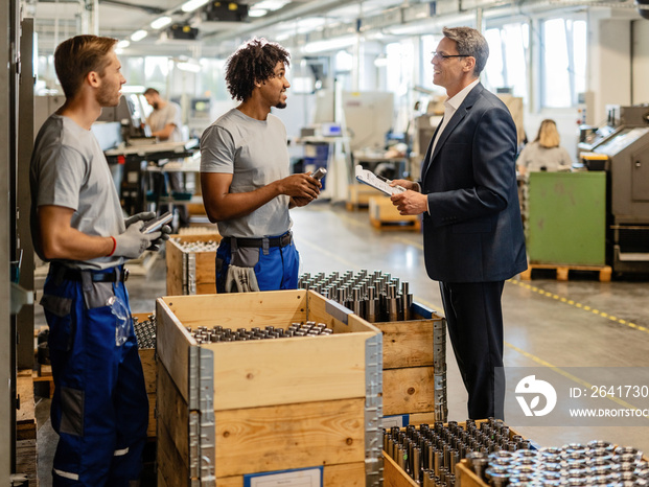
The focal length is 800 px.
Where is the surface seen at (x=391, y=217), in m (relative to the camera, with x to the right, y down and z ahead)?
(1.02, -0.39, 12.17)

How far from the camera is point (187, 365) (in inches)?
88.9

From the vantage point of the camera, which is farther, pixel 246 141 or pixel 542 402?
pixel 542 402

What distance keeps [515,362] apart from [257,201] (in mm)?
2791

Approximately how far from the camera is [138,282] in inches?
321

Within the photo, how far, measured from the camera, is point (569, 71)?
50.8ft

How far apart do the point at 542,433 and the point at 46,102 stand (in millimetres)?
5911

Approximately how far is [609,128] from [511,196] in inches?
273

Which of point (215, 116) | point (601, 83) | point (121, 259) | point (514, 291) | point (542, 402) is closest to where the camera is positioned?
point (121, 259)

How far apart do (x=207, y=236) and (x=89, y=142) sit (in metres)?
3.18

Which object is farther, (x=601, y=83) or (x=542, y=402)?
(x=601, y=83)

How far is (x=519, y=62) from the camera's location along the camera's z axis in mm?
16898

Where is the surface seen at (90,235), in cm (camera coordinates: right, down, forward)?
(-73, -2, 252)

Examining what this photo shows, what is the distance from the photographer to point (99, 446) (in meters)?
2.60

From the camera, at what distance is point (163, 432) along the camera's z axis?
9.23 ft

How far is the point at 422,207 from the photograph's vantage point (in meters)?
3.22

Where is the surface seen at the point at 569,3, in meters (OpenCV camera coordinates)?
(2.82, -2.76, 9.21)

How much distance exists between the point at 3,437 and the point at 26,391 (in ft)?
5.75

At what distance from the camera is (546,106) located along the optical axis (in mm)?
16473

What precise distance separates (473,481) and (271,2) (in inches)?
625

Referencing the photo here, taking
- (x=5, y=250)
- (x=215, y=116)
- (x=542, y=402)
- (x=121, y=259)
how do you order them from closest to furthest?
(x=5, y=250) → (x=121, y=259) → (x=542, y=402) → (x=215, y=116)

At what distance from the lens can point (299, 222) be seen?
43.3 feet

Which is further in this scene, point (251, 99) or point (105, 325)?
point (251, 99)
